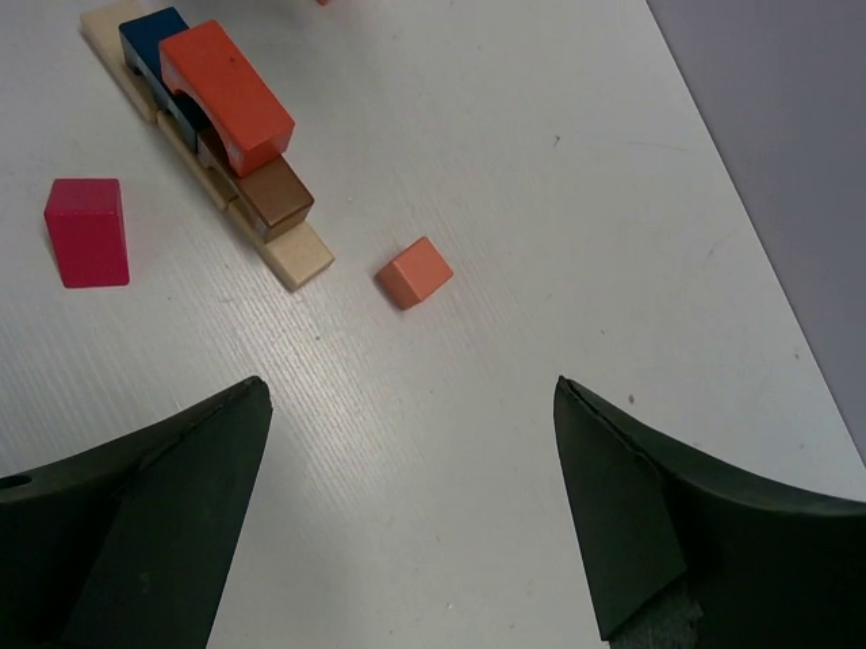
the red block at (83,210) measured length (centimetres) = 5.6
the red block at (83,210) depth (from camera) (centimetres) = 24.8
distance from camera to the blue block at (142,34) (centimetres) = 25.5
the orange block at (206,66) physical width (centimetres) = 3.0
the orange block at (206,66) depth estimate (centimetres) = 23.6
